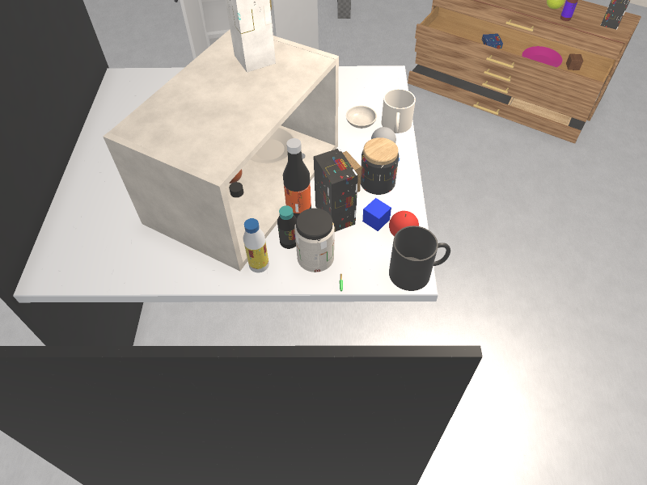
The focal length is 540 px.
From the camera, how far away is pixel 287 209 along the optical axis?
116.9cm

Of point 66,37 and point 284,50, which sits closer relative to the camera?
point 284,50

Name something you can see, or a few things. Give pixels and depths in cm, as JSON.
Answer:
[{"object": "bottle", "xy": [286, 227], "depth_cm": 118.0}, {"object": "bowl", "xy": [361, 116], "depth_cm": 151.3}, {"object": "cube", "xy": [376, 214], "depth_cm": 123.9}, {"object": "mug", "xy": [398, 115], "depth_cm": 140.8}]

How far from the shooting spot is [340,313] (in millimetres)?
1951

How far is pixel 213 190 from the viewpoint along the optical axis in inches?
39.55

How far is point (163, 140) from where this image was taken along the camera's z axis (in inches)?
41.86

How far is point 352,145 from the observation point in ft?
4.749

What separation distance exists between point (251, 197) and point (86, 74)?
0.658 metres

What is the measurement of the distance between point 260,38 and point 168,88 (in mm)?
227

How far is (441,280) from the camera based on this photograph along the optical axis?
6.665ft

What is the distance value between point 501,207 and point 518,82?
0.629 meters

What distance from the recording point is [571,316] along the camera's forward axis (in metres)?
1.930

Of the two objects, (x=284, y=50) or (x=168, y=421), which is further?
(x=284, y=50)

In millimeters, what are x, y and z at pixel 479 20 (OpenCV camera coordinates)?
(745, -1062, 2567)

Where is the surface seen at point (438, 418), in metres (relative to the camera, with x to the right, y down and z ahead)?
(0.233, 0.356, 1.085)

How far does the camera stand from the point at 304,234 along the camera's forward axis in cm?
110.0

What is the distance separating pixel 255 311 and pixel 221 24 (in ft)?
5.128

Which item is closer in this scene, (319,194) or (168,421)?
(168,421)
